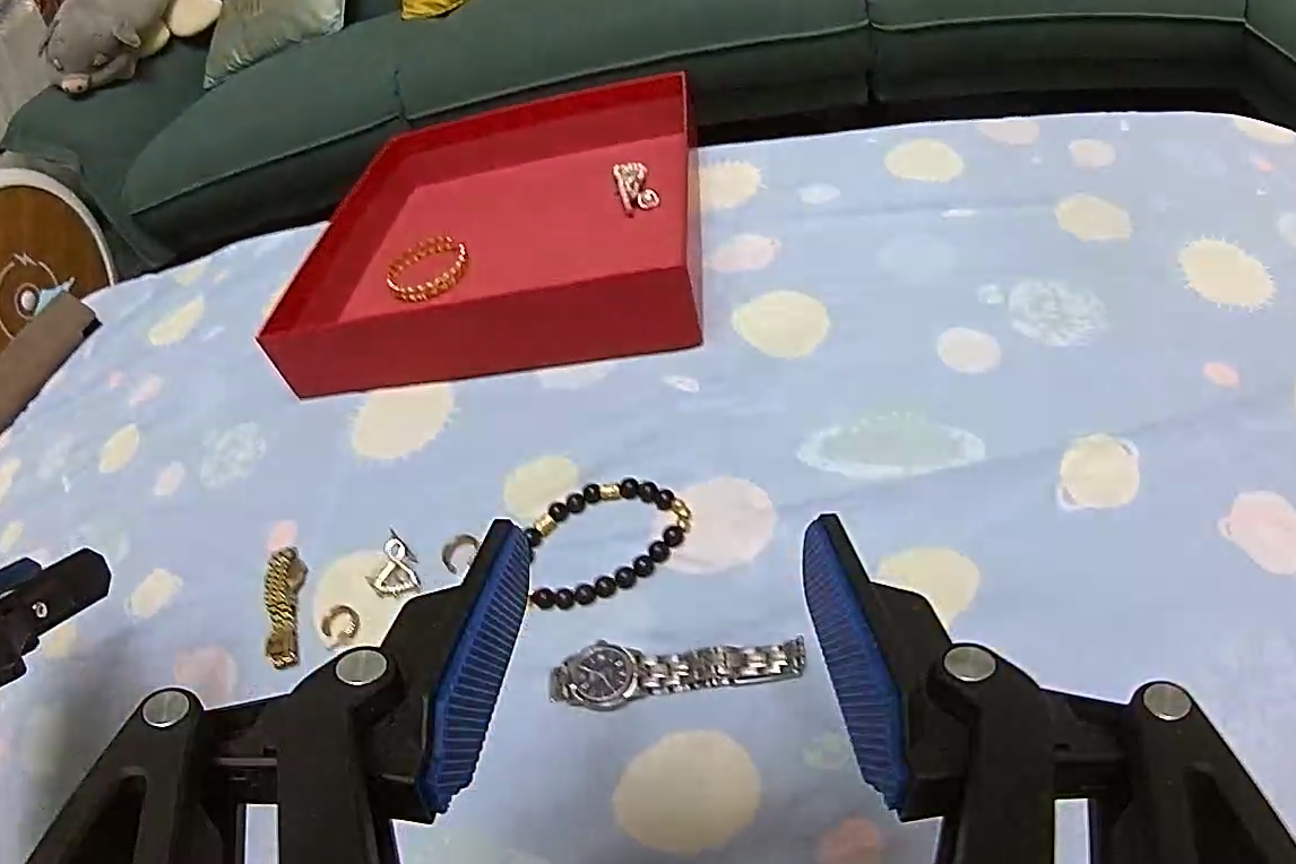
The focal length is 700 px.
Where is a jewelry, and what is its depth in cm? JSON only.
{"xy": [448, 276], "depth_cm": 41.3}
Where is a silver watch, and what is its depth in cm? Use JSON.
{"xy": [605, 674], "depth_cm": 21.7}
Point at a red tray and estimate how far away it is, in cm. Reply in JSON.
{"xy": [511, 179], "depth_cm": 50.5}
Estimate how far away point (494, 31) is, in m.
0.949
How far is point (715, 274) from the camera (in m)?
0.368
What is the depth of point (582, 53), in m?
0.906
